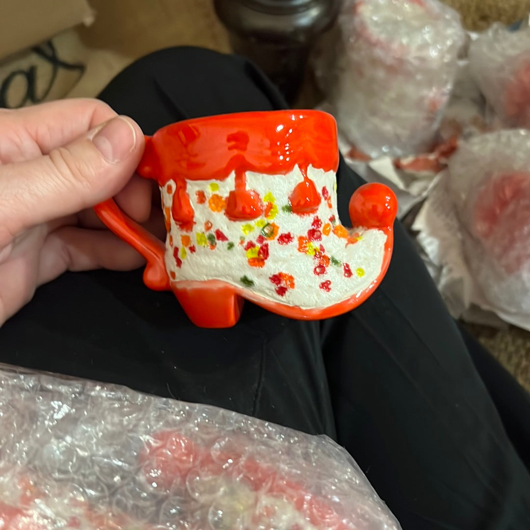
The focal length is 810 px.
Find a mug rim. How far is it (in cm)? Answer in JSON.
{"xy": [249, 115], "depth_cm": 28.6}
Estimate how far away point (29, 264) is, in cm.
35.8
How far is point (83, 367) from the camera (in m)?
0.341
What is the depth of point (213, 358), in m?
0.350
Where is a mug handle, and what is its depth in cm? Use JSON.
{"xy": [138, 231], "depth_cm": 33.0}
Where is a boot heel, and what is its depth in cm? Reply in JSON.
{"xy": [209, 303], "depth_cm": 31.7}
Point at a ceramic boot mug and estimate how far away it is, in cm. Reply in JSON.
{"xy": [257, 218], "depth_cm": 29.7}
